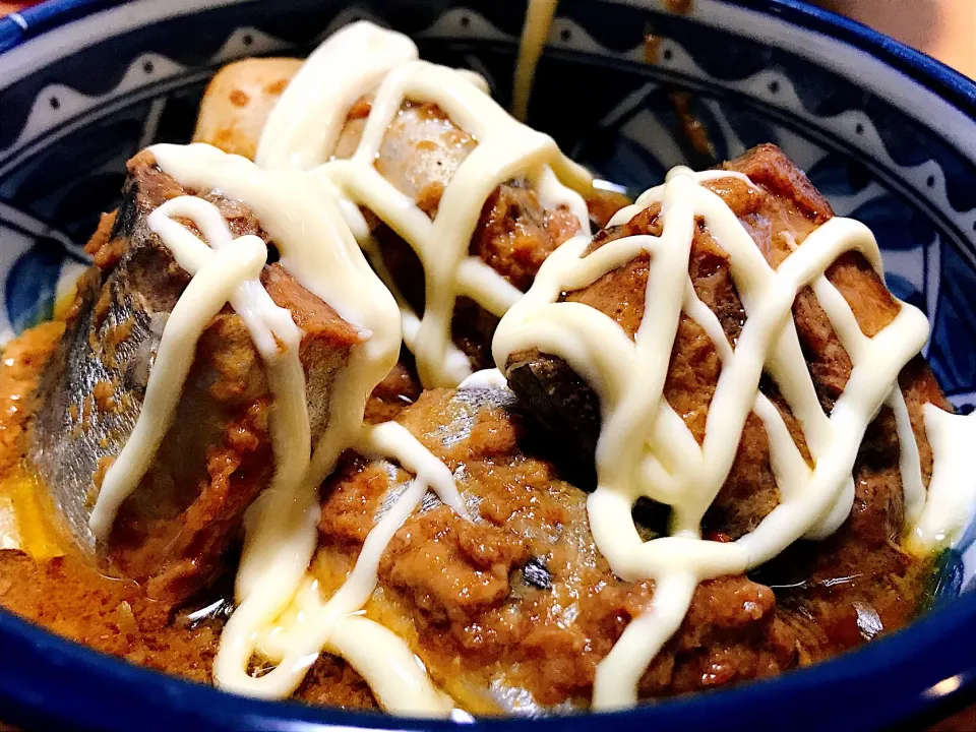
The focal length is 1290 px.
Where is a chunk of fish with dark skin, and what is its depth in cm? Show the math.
Pixel: (691, 385)
Edge pixels: (655, 206), (887, 625)
Size in pixels = √((887 - 655)² + (625 - 206)²) = 479 px
Physical size ≈ 4.8 cm
Depth = focal length · physical size / size in pixels = 1290 · 4.8 / 479 = 12.9 cm
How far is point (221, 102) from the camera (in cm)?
16.5
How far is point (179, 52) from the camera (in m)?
0.17
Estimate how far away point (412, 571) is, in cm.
12.0
